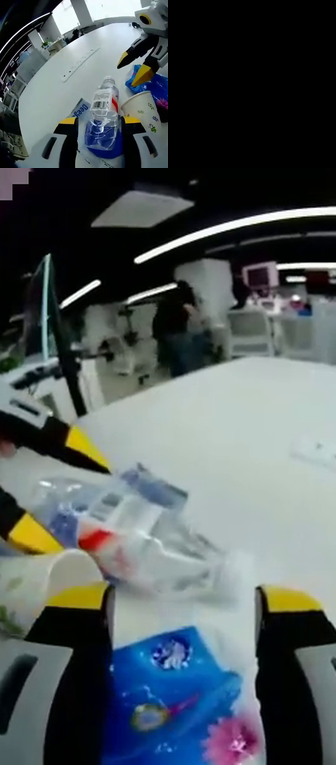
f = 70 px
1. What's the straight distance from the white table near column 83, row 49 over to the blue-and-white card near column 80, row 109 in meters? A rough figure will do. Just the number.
0.44
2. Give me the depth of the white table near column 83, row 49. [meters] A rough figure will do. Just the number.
0.49
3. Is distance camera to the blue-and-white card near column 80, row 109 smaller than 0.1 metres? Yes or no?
no
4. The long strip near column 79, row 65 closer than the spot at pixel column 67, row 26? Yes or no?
yes
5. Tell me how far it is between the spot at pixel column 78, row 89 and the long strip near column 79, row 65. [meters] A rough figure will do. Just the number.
0.15
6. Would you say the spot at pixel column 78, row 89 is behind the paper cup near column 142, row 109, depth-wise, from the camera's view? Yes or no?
yes
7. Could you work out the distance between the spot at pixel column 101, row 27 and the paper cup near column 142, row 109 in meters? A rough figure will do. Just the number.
1.45
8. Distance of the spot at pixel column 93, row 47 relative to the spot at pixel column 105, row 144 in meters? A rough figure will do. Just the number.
0.49
